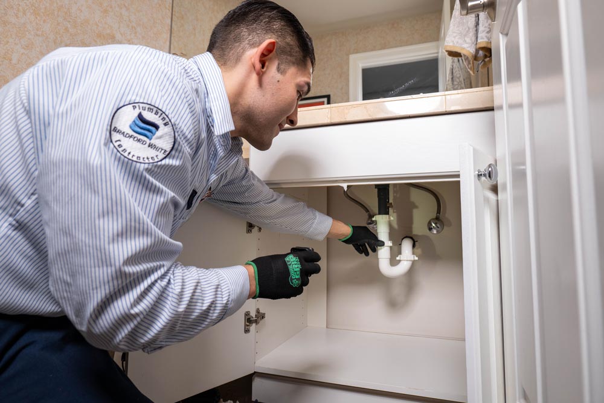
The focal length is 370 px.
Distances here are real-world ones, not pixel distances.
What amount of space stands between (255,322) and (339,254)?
0.63 m

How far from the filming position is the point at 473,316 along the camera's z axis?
0.61 meters

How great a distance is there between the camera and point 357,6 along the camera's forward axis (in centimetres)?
257

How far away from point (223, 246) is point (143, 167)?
51 centimetres

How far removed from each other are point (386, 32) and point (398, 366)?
2347 mm

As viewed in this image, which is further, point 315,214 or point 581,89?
point 315,214

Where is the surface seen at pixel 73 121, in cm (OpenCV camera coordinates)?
(-28, -10, 46)

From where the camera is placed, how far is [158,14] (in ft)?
4.89

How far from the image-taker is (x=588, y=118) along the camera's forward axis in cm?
27

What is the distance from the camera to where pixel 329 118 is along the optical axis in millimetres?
946

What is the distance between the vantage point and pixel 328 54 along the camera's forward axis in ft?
9.23

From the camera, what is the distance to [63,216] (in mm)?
447

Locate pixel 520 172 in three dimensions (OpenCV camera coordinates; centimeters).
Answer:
(29, -4, 49)

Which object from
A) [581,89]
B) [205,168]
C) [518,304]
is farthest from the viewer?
[205,168]

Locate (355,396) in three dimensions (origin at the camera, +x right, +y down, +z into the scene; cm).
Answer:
(15, 53, 102)

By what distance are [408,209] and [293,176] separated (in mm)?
707

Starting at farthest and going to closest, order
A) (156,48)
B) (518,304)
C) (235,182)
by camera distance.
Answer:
(156,48)
(235,182)
(518,304)

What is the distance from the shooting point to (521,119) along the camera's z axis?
0.48 meters

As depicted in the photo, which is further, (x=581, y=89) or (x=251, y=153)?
(x=251, y=153)

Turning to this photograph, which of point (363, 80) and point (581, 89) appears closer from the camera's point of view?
point (581, 89)

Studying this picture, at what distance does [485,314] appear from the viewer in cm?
67

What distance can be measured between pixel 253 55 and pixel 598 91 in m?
0.58

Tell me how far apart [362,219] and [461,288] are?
1.55 feet
